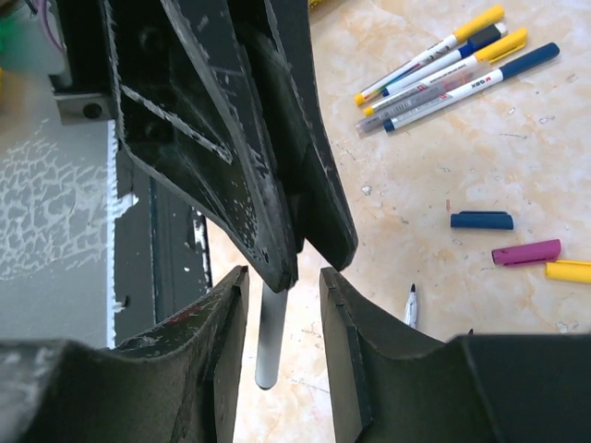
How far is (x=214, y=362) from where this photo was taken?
77mm

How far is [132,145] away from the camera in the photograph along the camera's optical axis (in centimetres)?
12.3

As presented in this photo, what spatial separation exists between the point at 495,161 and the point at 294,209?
0.806ft

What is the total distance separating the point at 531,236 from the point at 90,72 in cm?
28.2

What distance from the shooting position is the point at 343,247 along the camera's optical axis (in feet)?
0.336

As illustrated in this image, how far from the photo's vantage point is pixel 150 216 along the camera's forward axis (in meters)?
0.395

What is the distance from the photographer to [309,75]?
0.098 m

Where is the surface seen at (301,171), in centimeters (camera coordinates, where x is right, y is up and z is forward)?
(0.2, 1.5, 9.9)

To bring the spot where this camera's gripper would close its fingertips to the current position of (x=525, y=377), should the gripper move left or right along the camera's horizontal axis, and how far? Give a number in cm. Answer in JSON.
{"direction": "right", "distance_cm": 2.5}

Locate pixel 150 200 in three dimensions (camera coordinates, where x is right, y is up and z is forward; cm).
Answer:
(-16.1, 2.7, 40.2)

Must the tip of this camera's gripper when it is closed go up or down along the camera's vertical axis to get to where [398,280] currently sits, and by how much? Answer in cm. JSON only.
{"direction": "down", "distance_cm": 2.4}

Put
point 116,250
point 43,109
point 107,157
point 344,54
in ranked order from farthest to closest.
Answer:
point 43,109
point 107,157
point 116,250
point 344,54

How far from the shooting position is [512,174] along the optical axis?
27.4 centimetres

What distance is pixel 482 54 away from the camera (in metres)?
0.298

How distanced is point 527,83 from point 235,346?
1.024ft

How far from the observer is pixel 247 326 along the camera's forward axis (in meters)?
0.323

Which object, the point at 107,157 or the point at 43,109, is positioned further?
the point at 43,109

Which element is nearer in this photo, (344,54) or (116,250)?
(344,54)

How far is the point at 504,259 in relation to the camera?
0.252 meters

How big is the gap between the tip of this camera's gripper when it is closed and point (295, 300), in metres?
0.170

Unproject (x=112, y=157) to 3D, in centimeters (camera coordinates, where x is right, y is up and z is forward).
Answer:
(-22.8, 8.4, 44.7)

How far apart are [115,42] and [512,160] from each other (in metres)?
0.280

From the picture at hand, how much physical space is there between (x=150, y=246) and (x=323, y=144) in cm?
33.1

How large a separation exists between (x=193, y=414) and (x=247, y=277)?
8.3cm

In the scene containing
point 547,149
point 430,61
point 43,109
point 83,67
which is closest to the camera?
point 83,67

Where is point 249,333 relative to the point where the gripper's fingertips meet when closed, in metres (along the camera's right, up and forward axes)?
(-0.037, -0.076, 0.171)

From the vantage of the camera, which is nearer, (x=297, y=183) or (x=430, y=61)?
(x=297, y=183)
